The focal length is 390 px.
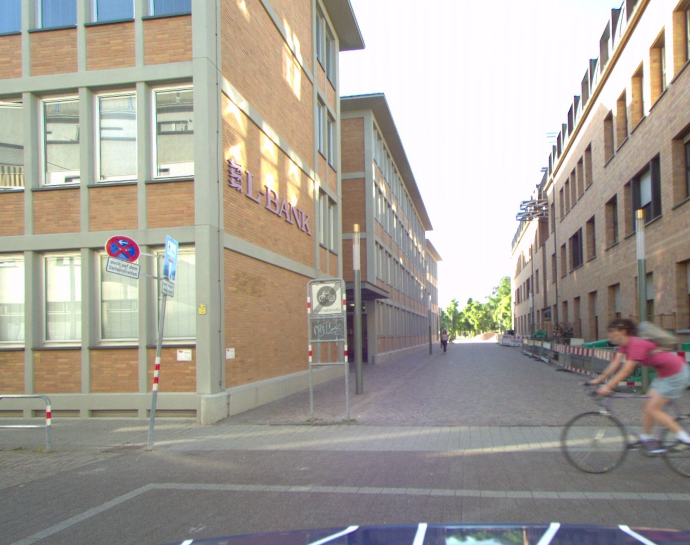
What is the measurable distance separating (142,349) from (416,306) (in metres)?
30.5

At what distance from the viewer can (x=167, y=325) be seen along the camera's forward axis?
8.44m

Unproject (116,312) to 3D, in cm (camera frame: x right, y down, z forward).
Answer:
(-437, 88, 880)

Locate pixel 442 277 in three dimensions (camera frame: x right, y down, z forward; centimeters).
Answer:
(1529, 80, 5907)

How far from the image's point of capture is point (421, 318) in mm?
37690

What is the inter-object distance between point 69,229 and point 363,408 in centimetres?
693

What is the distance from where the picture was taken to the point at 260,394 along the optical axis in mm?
9074

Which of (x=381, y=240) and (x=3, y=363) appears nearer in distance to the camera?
(x=3, y=363)

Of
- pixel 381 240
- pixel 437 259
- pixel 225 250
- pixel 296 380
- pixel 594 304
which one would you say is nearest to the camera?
pixel 225 250

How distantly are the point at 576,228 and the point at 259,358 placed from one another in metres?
19.8

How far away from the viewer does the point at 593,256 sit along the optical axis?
18.7m

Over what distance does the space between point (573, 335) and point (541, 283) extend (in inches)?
563

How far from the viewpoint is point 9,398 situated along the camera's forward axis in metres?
9.11

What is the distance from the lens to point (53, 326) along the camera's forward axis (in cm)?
922

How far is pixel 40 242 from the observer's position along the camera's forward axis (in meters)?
9.32

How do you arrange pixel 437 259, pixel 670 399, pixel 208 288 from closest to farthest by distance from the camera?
pixel 670 399, pixel 208 288, pixel 437 259

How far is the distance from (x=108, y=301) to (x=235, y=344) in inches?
98.1

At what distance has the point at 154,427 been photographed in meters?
8.03

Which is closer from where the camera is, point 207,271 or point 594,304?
point 207,271

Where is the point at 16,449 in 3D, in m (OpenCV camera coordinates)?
(-5.26, 2.99, 7.31)

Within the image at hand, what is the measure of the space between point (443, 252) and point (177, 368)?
5028 centimetres

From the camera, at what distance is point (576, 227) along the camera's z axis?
21.1m

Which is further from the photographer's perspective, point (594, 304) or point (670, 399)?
point (594, 304)
